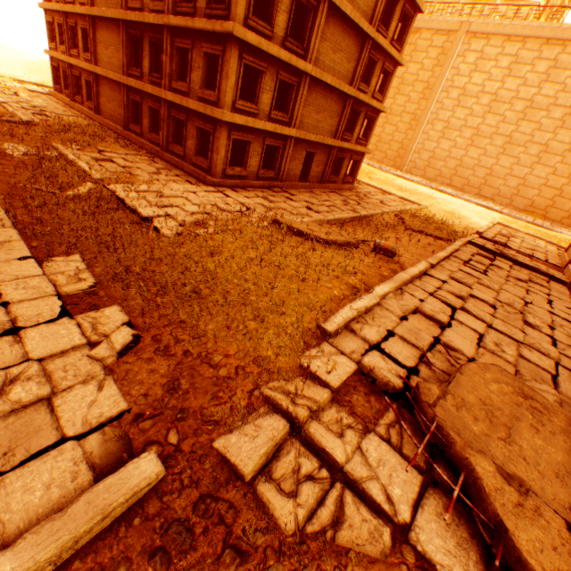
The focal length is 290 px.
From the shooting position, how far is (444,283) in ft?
32.8

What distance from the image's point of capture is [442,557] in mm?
3158

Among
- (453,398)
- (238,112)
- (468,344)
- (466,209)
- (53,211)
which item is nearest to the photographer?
(453,398)

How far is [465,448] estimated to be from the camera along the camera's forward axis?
3732 mm

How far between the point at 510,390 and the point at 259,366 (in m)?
4.49

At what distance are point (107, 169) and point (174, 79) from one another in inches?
252

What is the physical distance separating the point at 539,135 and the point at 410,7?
89.2 feet

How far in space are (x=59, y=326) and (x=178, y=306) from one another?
212cm

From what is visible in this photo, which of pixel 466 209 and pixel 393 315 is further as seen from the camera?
pixel 466 209

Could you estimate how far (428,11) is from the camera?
46062 mm

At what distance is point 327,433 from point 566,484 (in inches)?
122

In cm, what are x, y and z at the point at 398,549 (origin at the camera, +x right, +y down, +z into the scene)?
(127, 296, 321)

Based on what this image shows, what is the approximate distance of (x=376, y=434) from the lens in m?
4.25

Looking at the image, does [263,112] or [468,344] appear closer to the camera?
[468,344]

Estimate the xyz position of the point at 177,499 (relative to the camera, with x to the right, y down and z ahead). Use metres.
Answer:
(-1.35, 2.65, 3.54)

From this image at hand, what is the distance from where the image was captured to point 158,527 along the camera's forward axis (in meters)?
3.32

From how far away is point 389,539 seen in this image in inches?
127

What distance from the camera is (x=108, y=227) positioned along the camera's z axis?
29.0 feet

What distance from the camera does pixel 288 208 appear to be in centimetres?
1481

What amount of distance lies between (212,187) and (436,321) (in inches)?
471

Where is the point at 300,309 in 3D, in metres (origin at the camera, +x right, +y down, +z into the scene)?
(0.32, 0.51, 6.13)

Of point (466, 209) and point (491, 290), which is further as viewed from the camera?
point (466, 209)

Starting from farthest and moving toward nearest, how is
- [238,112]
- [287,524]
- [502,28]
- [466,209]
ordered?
[502,28]
[466,209]
[238,112]
[287,524]
